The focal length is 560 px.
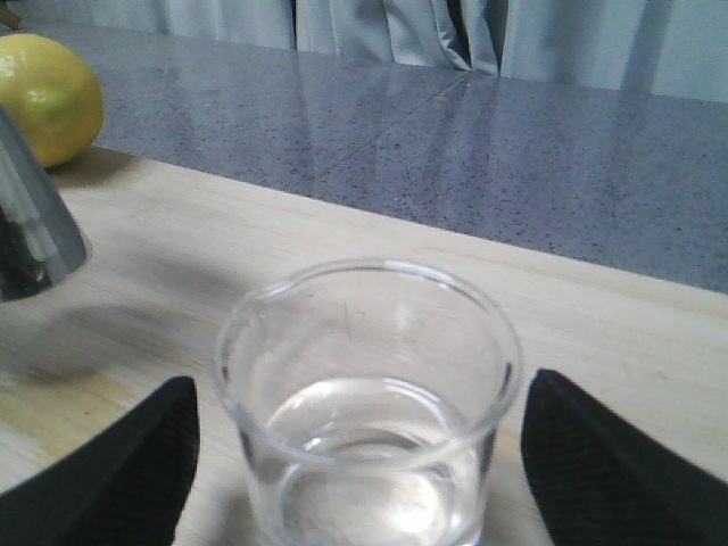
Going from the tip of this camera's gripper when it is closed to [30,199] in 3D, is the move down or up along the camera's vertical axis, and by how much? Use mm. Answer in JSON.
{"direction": "up", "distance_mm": 48}

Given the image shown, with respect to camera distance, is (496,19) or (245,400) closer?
(245,400)

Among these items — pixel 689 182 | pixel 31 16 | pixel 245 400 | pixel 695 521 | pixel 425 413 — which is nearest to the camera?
pixel 695 521

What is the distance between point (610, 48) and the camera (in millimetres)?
487

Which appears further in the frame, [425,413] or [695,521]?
[425,413]

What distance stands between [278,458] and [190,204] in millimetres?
184

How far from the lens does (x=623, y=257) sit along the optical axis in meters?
0.256

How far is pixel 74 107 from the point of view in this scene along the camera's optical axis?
265 mm

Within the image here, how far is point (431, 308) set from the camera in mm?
184

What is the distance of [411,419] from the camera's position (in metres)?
0.148

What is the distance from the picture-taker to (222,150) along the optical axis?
369mm

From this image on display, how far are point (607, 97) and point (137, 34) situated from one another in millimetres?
552

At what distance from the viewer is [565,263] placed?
0.218 meters

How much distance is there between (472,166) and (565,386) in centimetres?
25.4

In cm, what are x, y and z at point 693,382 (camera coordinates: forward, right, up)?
(16.2, 9.4, -3.5)

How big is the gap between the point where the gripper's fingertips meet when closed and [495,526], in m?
0.040

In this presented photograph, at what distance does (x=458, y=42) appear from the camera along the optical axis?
1.765 feet

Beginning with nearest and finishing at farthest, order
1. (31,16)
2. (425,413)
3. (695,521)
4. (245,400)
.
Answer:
(695,521) < (245,400) < (425,413) < (31,16)

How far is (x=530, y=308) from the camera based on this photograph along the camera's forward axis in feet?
0.634

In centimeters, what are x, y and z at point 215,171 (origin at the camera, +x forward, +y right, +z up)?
(34.0, -9.3, 5.5)

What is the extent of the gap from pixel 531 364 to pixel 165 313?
122mm

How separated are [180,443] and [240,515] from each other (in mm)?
37

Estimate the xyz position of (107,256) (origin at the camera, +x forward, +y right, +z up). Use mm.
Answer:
(224, -104, 2)

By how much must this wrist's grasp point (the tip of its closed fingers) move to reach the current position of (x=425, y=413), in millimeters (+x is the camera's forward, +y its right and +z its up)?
(32, 15, -9)

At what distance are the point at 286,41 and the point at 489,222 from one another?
0.429m

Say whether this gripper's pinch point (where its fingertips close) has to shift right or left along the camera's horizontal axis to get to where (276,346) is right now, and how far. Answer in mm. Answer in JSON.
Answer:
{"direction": "left", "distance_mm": 22}

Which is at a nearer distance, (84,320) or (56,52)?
(84,320)
